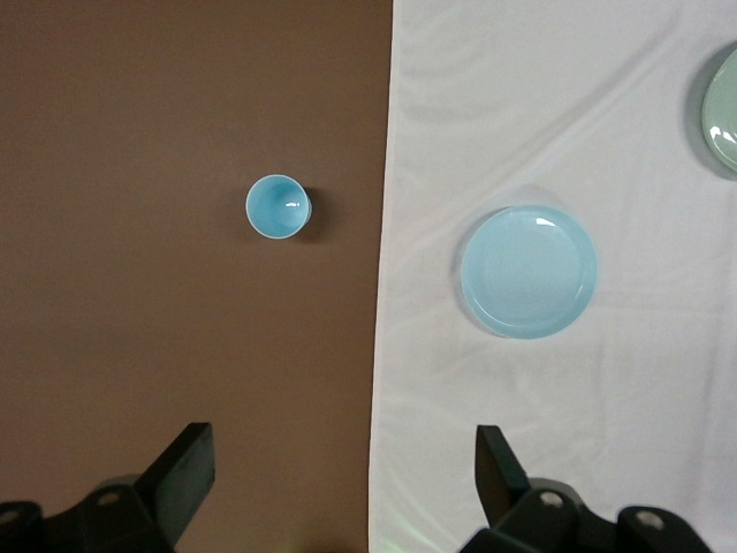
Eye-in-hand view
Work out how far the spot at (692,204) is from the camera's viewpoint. 601 millimetres.
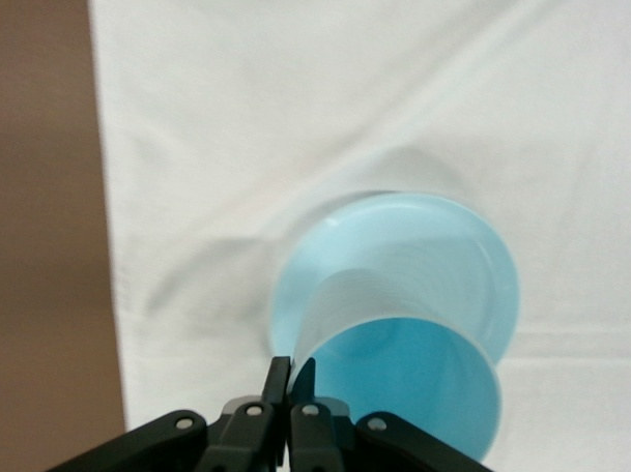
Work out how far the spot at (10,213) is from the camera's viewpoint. 265 millimetres.
